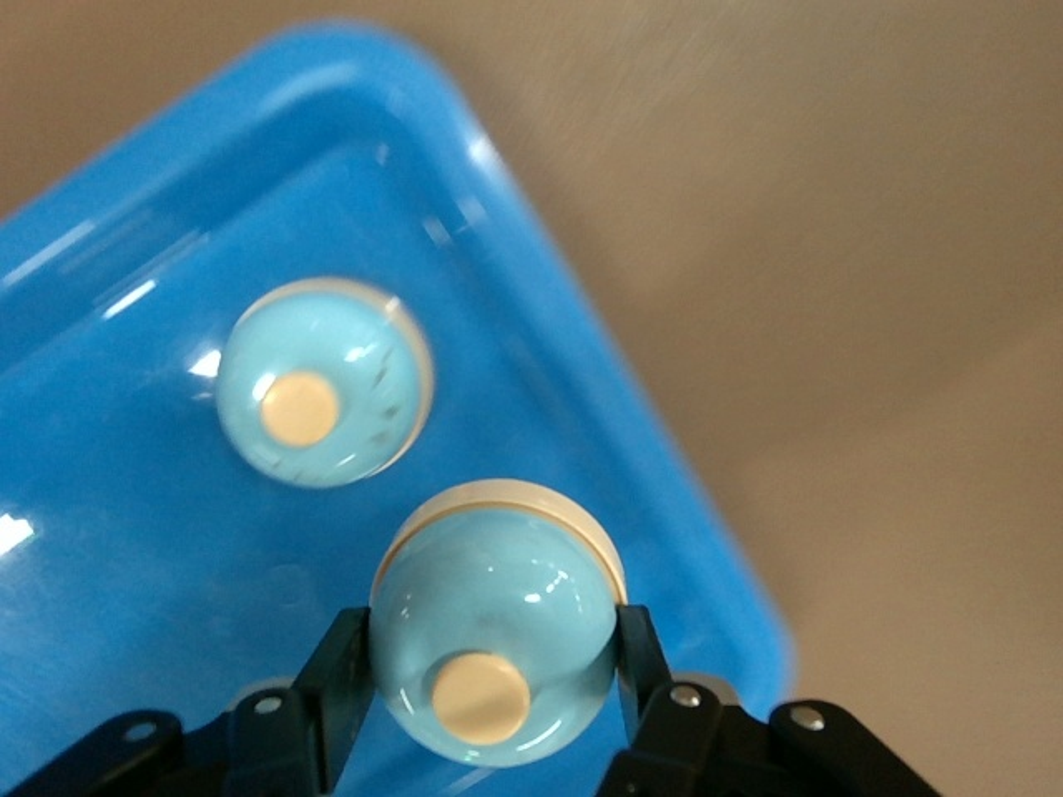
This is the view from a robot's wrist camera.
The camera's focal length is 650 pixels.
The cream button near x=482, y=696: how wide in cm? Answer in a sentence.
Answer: The cream button near x=482, y=696 is approximately 1.9 cm in width.
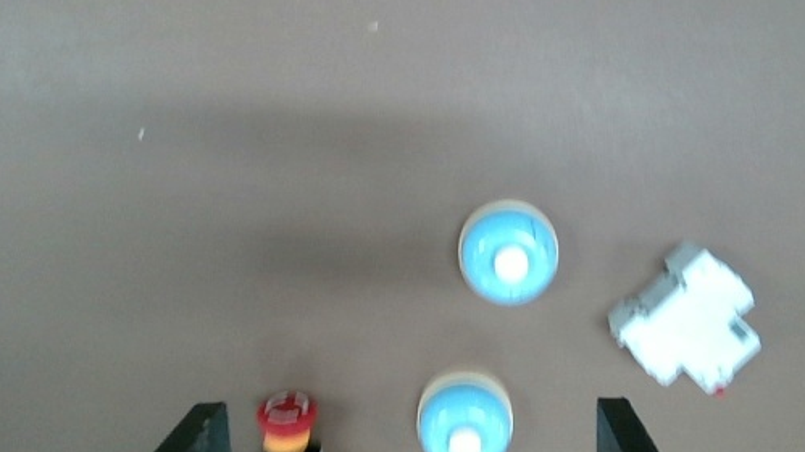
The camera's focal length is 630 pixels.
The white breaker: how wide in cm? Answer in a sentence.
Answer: The white breaker is approximately 7.9 cm in width.
